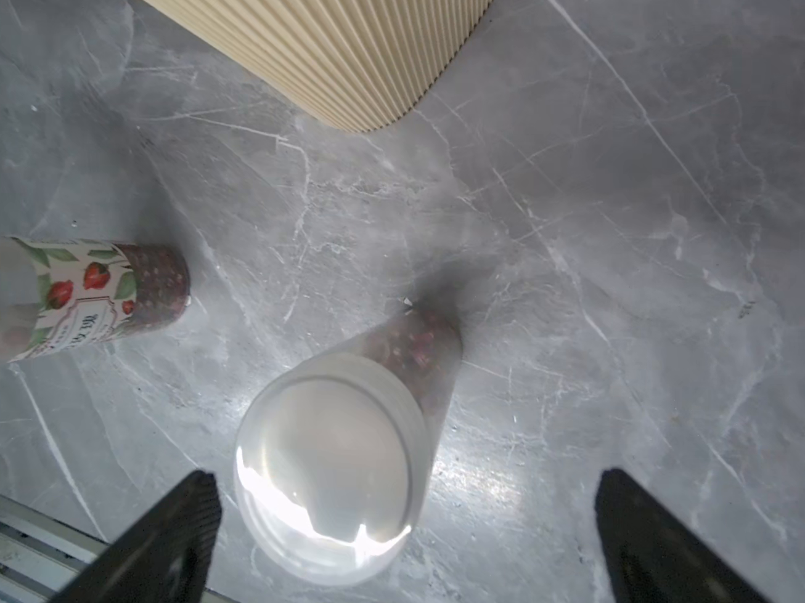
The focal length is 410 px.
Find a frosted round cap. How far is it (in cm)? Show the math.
Pixel: (333, 440)
Edges: (236, 448), (425, 488)
Size in pixels = √((425 − 236)² + (488 − 448)²) = 193 px
Real size ≈ 5.7 cm
Depth = focal length × real size ÷ size in pixels = 410 × 5.7 ÷ 193 = 12.1 cm
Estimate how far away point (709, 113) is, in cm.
25.5
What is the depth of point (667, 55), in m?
0.261
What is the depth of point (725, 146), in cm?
25.2
